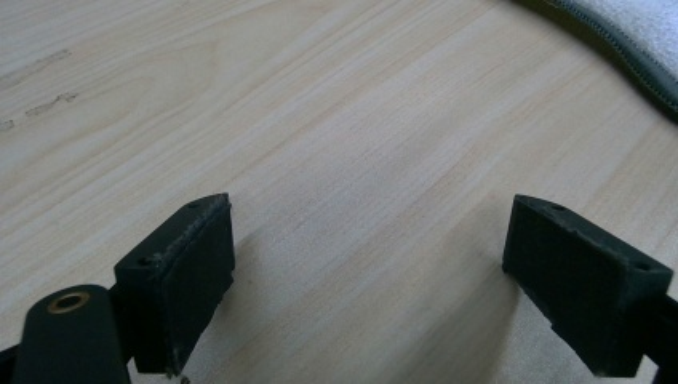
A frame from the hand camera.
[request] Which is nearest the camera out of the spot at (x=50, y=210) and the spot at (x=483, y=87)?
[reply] the spot at (x=50, y=210)
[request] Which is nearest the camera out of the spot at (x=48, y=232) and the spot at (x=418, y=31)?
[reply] the spot at (x=48, y=232)
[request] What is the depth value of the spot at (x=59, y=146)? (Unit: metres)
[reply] 0.125 m
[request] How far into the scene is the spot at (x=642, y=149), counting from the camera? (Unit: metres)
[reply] 0.125 m
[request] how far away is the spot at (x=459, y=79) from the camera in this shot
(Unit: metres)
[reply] 0.140 m
